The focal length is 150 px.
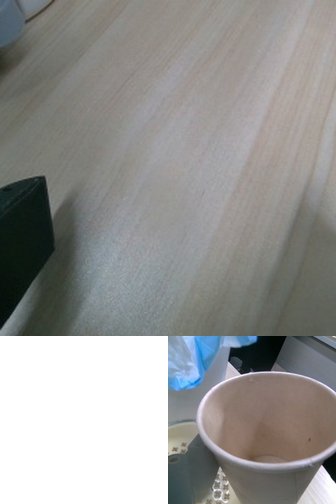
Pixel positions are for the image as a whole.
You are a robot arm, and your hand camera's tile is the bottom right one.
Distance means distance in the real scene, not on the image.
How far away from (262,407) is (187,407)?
0.156 m

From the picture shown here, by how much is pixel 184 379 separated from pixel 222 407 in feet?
0.350

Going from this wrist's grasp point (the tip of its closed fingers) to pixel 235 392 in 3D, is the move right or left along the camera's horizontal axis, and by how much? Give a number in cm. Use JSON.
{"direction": "left", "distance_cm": 2.2}

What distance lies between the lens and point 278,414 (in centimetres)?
12.3

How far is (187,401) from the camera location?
0.227m

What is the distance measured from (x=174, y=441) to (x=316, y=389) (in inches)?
7.74

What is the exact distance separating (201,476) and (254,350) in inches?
58.24

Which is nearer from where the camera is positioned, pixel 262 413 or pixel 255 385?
pixel 255 385

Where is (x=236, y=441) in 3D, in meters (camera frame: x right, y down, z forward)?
(-0.013, 0.019, 0.130)

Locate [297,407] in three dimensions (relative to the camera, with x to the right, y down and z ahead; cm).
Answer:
(3.2, -0.8, 10.5)

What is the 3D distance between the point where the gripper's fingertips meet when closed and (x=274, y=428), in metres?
0.027

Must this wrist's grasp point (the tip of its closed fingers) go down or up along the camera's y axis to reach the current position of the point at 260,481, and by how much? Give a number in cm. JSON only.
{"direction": "down", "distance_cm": 1.8}

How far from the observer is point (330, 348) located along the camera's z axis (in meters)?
1.329

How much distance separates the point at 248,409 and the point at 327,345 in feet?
5.078

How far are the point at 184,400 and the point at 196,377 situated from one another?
6.6 centimetres

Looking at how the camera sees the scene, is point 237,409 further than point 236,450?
No

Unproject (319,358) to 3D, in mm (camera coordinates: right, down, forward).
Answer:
(646, -586, 1433)

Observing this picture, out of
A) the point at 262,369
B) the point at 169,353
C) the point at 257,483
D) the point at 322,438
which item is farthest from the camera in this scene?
the point at 262,369

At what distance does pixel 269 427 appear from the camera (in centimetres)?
13.8

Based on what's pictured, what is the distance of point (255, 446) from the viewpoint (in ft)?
0.510

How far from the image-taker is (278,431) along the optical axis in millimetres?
138

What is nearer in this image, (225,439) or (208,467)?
(208,467)

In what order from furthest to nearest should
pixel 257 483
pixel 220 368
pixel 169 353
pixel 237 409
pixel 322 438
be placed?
pixel 220 368
pixel 169 353
pixel 237 409
pixel 322 438
pixel 257 483

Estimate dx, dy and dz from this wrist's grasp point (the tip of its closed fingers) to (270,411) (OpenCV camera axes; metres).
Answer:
(0.004, -0.013, 0.012)

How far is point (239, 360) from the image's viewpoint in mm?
1834

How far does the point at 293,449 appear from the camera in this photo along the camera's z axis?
13.6 cm

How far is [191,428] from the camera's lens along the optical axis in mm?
215
